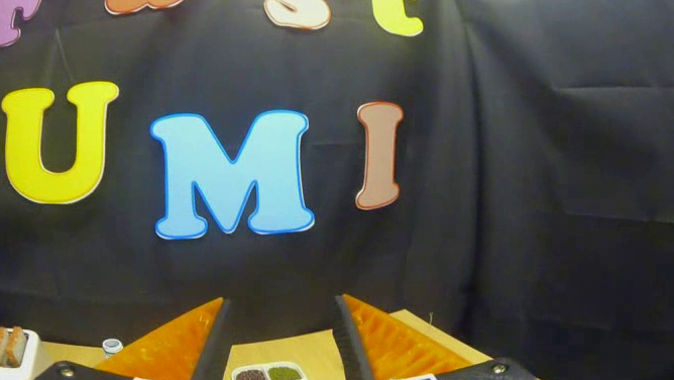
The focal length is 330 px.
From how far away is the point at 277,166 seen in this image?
0.72 metres

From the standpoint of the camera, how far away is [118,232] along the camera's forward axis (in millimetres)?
575

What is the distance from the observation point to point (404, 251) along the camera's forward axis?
3.059ft

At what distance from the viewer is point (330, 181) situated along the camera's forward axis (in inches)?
31.12

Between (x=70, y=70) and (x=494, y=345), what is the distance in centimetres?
143.0

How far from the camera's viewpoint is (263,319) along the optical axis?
0.76 meters

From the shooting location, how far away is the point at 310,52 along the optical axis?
0.73 meters

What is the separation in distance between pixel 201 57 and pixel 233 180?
320mm

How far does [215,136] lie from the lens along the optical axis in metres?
0.65

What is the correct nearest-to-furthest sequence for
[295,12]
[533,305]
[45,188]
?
[45,188] → [295,12] → [533,305]

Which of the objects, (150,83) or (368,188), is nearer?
(150,83)

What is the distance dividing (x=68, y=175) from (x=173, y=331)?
2.099 ft

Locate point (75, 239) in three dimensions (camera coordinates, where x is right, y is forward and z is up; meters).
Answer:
(-0.540, 0.528, -0.130)

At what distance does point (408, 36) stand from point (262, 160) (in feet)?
1.96

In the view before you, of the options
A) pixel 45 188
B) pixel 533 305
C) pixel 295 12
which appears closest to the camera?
pixel 45 188

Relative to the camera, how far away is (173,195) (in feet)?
2.04

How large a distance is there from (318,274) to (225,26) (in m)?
0.72

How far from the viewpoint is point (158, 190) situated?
1.998 feet

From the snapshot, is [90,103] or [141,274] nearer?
[90,103]

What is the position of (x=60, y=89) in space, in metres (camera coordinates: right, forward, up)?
(-0.567, 0.477, 0.236)

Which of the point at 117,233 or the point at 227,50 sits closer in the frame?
the point at 117,233

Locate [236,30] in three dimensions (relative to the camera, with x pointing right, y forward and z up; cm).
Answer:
(-21.6, 64.2, 41.3)

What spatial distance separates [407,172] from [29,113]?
0.95 meters
